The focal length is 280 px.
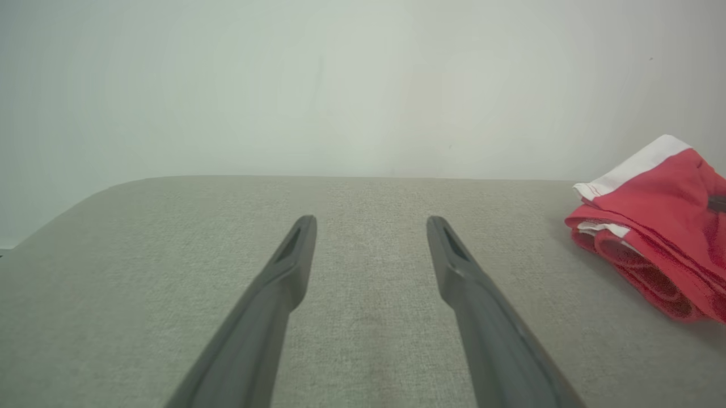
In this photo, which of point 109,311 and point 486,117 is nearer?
point 109,311

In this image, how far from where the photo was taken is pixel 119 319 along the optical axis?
19.0 cm

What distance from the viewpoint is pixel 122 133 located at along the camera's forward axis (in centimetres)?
51.8

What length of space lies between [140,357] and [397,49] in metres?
0.537

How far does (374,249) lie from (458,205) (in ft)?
0.457

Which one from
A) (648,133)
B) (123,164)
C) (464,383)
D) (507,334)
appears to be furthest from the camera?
(648,133)

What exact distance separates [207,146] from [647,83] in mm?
916

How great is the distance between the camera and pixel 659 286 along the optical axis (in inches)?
8.17

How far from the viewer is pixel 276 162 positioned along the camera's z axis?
22.51 inches

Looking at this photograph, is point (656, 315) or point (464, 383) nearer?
point (464, 383)

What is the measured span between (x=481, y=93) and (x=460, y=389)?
534 millimetres

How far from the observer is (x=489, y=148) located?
23.24 inches

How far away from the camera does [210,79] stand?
1.588 feet

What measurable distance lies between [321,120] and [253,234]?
0.337m

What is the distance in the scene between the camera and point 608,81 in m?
0.535

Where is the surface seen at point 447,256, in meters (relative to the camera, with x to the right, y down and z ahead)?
(0.027, 0.013, 0.089)

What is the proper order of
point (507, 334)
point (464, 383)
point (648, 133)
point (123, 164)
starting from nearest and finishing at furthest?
point (507, 334) → point (464, 383) → point (123, 164) → point (648, 133)

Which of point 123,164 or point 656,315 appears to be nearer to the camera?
point 656,315

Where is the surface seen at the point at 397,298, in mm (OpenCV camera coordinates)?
(27, 63, 210)

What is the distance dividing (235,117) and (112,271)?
375 mm

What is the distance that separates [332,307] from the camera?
20.2cm

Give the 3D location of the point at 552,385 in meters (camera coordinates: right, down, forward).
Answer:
(0.038, 0.034, 0.053)

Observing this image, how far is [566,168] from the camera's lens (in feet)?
2.060
